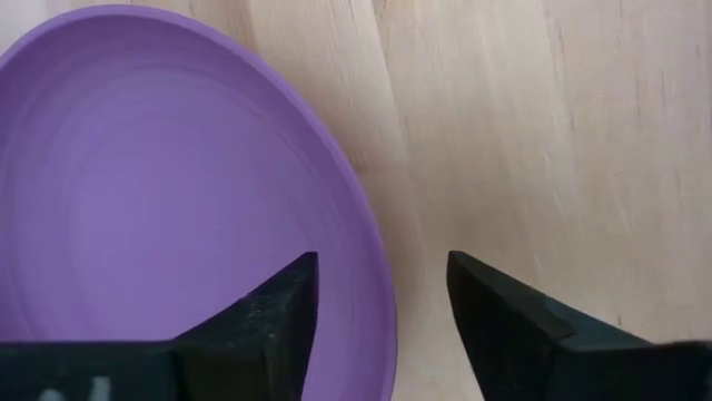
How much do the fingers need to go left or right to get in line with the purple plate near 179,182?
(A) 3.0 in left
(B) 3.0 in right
(A) 3.0 in left
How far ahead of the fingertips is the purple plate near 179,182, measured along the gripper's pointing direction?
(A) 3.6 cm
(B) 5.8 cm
(A) 3.6 cm
